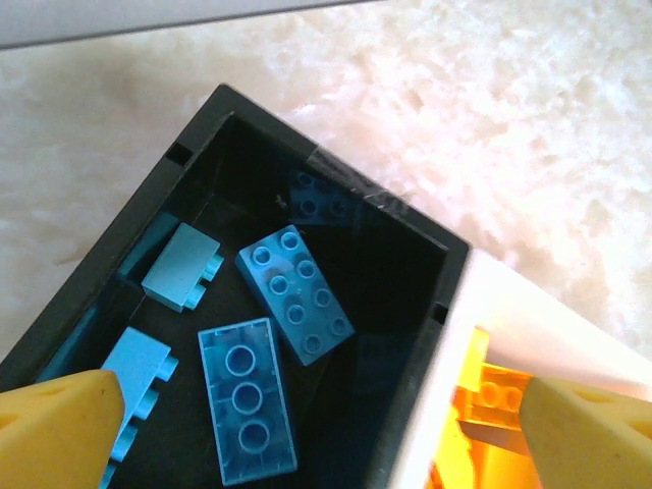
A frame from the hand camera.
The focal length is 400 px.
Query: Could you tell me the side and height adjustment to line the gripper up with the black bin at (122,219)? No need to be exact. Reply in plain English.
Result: 6 cm to the left and 2 cm up to line up with the black bin at (122,219).
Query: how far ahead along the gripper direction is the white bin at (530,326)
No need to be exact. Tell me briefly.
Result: 8 cm forward.
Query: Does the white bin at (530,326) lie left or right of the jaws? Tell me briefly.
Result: Going by the photo, right.
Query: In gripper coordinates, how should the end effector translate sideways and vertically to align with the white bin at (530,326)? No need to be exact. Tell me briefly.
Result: It's 10 cm to the right and 4 cm down.
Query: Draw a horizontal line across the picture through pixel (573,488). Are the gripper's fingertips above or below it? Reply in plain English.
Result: In the picture, the gripper's fingertips are above pixel (573,488).
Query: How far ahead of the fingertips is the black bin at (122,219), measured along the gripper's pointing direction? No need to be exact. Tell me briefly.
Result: 5 cm in the pointing direction.
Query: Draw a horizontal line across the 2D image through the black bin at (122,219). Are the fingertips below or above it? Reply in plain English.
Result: The fingertips appear below the black bin at (122,219) in the 2D image.
